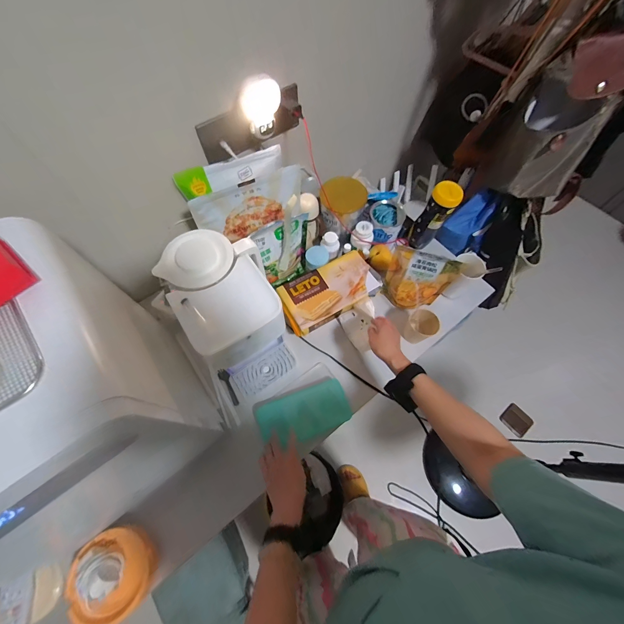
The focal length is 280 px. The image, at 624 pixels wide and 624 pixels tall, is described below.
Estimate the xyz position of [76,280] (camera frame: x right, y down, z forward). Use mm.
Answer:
(-309, -42, 371)

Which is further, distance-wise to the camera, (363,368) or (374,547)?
(363,368)

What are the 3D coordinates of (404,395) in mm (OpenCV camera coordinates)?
(177, 160, 542)

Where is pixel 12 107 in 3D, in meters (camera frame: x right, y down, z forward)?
(-0.627, -0.429, 0.591)

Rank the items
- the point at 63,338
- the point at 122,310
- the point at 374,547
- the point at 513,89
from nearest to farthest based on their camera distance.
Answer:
the point at 63,338
the point at 122,310
the point at 374,547
the point at 513,89

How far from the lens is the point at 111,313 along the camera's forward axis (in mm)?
418

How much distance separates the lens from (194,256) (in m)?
0.523

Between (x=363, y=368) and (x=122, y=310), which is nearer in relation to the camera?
(x=122, y=310)

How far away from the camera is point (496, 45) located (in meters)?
0.767

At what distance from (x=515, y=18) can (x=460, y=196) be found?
0.505 meters

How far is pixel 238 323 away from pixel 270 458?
27.7 centimetres

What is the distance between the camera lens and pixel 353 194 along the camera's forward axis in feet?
2.385

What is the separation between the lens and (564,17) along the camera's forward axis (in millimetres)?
592

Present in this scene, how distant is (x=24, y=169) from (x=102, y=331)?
604mm

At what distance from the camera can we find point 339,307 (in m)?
0.727

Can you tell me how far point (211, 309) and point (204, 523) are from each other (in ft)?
1.654

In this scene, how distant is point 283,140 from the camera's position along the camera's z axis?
715 millimetres

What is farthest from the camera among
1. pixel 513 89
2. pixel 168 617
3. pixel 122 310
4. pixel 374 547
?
pixel 168 617

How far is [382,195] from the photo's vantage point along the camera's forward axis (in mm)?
985

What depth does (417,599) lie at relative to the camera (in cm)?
34.9

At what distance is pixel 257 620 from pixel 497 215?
1.113 metres

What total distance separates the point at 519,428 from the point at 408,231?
1.040 meters

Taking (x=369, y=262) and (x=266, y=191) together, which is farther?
(x=369, y=262)
